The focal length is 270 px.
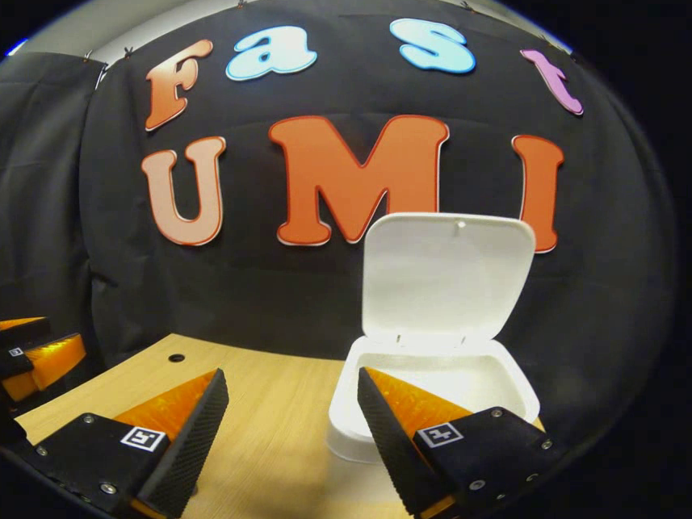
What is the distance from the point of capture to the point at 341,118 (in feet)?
1.46

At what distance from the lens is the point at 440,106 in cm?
40.6

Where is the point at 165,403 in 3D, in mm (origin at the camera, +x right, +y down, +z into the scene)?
(-79, 79, 80)

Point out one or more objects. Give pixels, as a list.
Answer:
- garbage bin [439, 393]

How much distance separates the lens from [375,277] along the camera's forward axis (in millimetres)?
287

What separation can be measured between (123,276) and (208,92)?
69.5 cm

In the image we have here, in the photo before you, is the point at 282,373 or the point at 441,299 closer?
the point at 441,299

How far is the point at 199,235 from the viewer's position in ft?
1.94

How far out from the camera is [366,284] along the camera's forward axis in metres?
0.29

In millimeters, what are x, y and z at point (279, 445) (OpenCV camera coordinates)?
(-99, 405, 361)

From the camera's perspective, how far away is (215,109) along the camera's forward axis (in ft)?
1.53

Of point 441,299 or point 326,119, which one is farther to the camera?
point 326,119

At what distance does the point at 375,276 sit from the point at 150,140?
0.76 meters

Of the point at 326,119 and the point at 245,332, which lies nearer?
the point at 326,119

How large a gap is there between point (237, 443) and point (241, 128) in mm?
761

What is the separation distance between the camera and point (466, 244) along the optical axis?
10.55 inches

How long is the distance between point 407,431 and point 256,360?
2.258 feet

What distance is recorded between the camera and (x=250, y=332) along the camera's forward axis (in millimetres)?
668
